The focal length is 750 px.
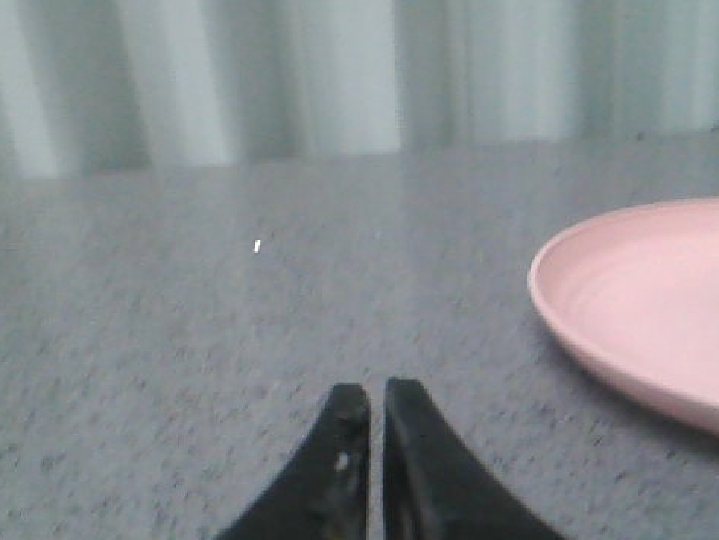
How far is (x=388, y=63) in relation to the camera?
0.62 meters

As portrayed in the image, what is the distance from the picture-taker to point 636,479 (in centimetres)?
23.4

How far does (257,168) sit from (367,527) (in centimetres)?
54.1

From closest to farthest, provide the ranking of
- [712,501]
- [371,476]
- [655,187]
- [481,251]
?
[712,501], [371,476], [481,251], [655,187]

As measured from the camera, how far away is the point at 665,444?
0.25 metres

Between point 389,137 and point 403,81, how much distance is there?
0.160ft

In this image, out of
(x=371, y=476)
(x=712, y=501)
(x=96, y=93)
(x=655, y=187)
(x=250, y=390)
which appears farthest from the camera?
(x=96, y=93)

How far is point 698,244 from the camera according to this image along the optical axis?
1.217ft

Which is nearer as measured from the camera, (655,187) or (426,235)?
(426,235)

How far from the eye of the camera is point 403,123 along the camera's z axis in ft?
2.11

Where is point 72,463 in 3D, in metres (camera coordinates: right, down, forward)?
(-0.100, 0.067, 0.267)

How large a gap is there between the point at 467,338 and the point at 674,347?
8.3 cm

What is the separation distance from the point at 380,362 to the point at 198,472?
9.0 cm

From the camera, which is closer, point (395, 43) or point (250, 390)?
point (250, 390)

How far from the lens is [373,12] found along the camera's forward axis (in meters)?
0.61

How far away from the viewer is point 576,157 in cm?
58.1

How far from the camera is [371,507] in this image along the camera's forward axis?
0.11 meters

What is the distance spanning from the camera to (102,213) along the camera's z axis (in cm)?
53.7

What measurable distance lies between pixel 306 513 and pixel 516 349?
248mm

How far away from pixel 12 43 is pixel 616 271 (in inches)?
19.91

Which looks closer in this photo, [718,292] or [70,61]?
[718,292]

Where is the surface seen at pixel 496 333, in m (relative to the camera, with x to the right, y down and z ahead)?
(0.060, 0.028, 0.327)

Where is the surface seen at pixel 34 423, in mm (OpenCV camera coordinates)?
(-124, 58, 291)
